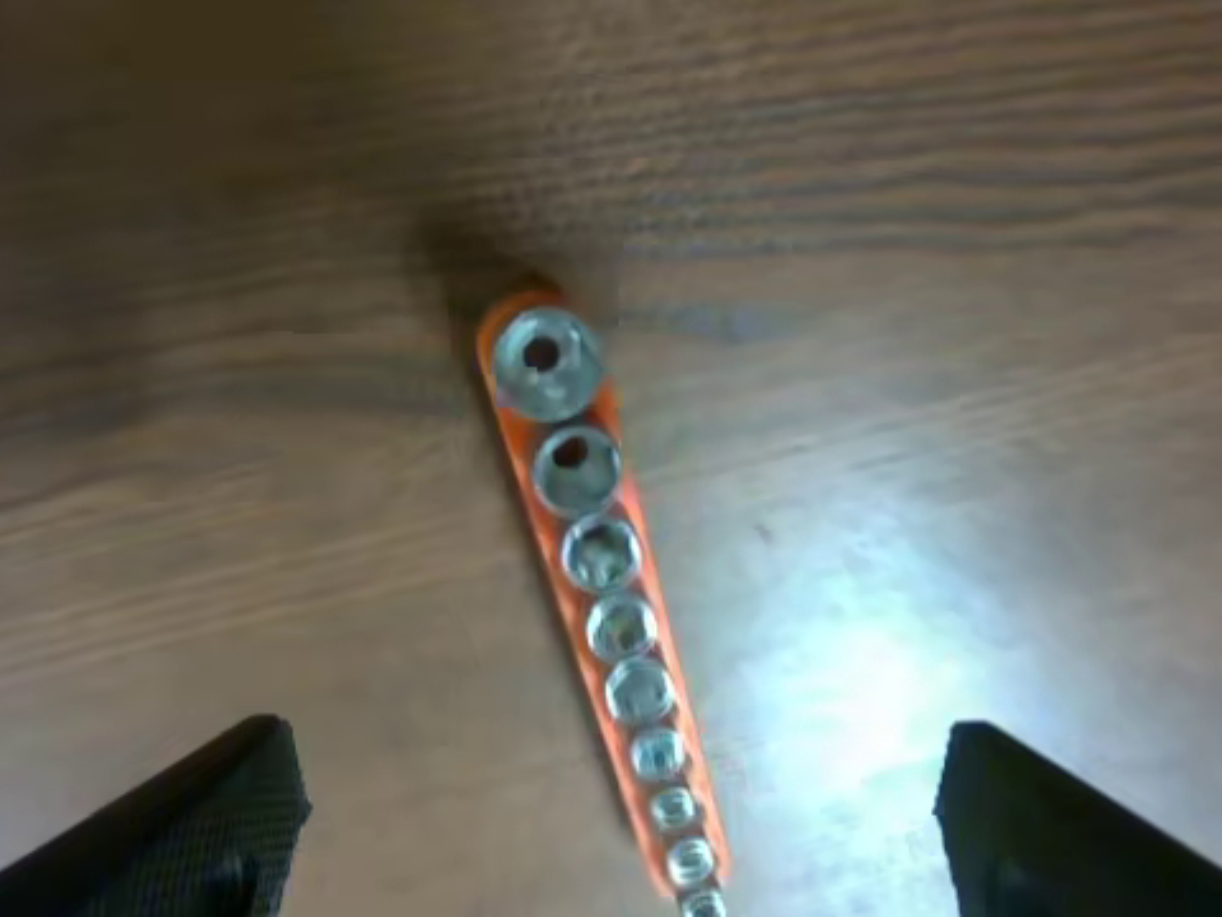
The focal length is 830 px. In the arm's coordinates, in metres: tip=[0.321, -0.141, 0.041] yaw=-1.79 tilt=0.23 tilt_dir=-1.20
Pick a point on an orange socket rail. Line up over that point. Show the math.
Orange socket rail: at (647, 569)
Where the gripper would land: (564, 603)
Offset right in the picture ≈ 0.016 m
Offset up in the picture ≈ 0.002 m
Picture right, in the arm's axes = (cos(yaw), sin(yaw)) = (cos(-1.79), sin(-1.79)) = (-0.217, -0.976)
Picture up, in the arm's axes = (-sin(yaw), cos(yaw)) = (0.976, -0.217)
Move = offset right × picture right + offset up × picture up = 0.016 × (-0.217, -0.976) + 0.002 × (0.976, -0.217) = (-0.002, -0.016) m
Goal = tip + move = (0.321, -0.141) + (-0.002, -0.016) = (0.319, -0.157) m
Length of the move = √((-0.002)² + (-0.016)²) = 0.016 m
Already lined up (within 0.02 m)? 0.016 < 0.02, so yes
